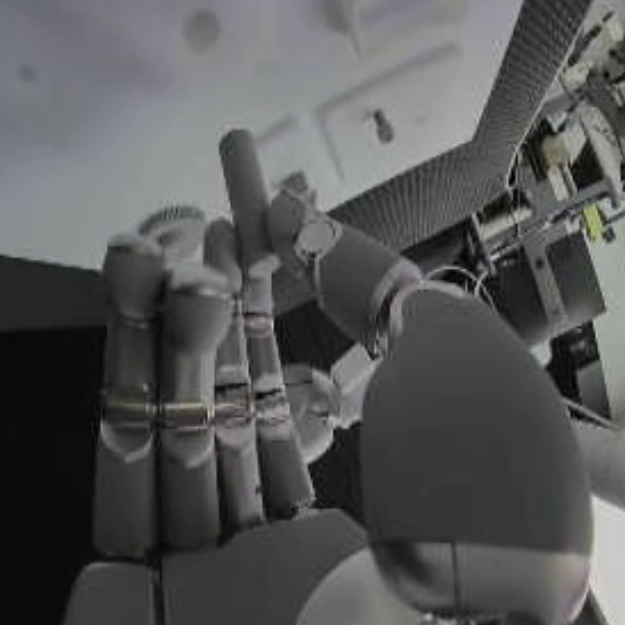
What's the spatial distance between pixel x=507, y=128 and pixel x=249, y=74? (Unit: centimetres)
approximately 34.9cm
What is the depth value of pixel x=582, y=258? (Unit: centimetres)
approximately 103.7cm
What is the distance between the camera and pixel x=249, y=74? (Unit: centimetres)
approximately 15.1cm
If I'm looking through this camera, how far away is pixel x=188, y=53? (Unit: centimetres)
approximately 12.3cm
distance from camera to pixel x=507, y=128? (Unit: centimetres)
approximately 32.8cm
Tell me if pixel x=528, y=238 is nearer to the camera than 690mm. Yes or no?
no
